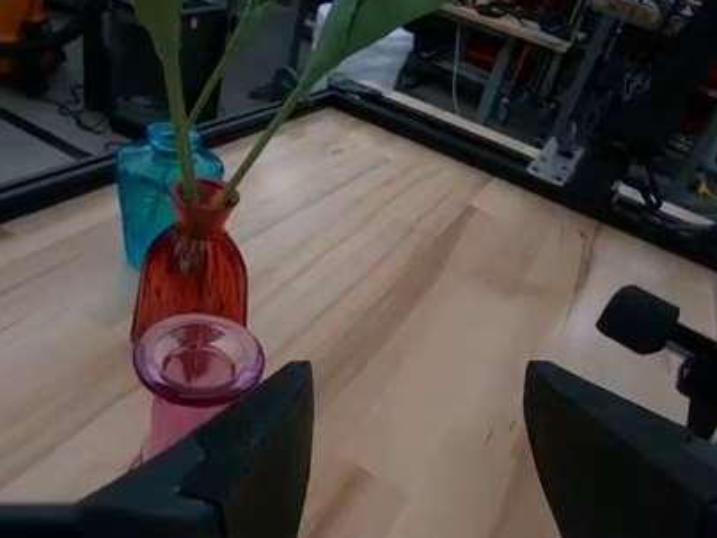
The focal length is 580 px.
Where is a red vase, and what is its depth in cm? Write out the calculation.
Location: (192, 277)
Endpoints: (142, 264), (239, 250)
Apparent size = √((239 - 142)² + (264 - 250)²) = 98 px
Actual size ≈ 5.4 cm
Depth = focal length × actual size / apparent size = 580 × 5.4 / 98 = 32.0 cm
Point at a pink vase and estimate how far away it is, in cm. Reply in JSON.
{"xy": [199, 356], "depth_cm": 15.8}
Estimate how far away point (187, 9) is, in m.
2.274
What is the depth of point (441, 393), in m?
0.386
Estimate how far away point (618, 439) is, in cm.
7.4
